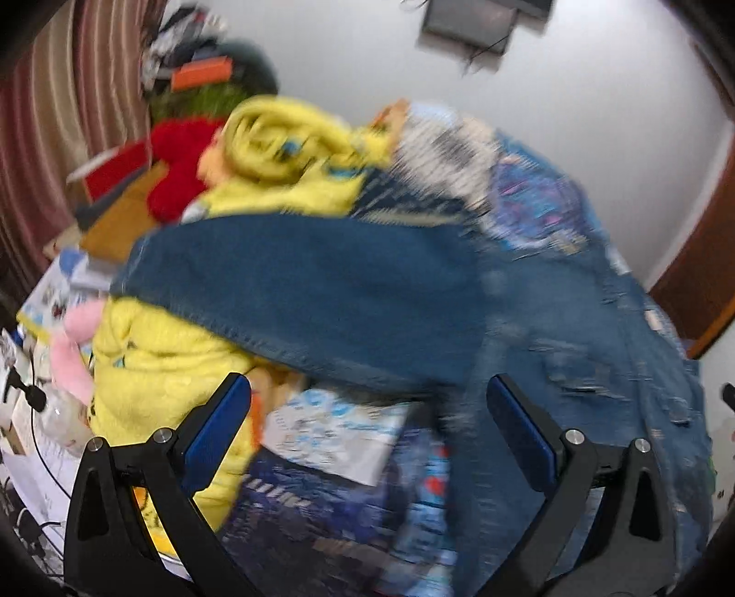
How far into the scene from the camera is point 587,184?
4.081ft

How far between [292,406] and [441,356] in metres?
0.14

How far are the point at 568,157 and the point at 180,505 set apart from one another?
1856 millimetres

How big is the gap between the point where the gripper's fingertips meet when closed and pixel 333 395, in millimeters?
119

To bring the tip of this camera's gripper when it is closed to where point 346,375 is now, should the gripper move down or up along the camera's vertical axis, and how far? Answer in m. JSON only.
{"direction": "down", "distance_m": 0.026}

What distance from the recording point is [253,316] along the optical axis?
22.9cm

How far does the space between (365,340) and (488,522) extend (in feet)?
0.58

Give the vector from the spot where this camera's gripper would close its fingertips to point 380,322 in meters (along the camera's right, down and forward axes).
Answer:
(0.010, -0.014, 0.108)

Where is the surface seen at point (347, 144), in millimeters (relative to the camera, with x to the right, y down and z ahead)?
(-31, -231, 379)

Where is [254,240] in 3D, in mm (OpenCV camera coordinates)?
(-120, -60, 276)

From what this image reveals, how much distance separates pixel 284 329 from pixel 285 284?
0.151 feet

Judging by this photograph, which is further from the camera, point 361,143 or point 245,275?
point 361,143

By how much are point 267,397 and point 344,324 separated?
97 millimetres

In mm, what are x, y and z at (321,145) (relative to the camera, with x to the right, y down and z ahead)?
(-68, -221, 361)

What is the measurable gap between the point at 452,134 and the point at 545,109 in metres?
1.09

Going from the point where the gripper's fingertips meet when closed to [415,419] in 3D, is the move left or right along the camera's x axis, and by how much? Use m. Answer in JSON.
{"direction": "right", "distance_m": 0.039}

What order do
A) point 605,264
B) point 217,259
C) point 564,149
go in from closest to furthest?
point 217,259
point 605,264
point 564,149

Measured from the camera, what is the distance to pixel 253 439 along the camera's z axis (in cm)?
21.0

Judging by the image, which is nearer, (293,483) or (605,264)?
(293,483)

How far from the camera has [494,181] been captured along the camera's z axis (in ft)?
1.85

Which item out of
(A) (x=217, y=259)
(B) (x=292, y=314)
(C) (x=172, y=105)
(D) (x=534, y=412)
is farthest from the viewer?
(C) (x=172, y=105)

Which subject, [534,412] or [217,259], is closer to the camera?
[534,412]

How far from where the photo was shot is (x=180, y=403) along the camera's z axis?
0.570 ft

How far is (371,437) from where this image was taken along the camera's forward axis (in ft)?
0.69

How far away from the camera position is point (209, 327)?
0.22m

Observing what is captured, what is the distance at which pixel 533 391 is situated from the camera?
0.20 m

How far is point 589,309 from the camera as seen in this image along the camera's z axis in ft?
0.95
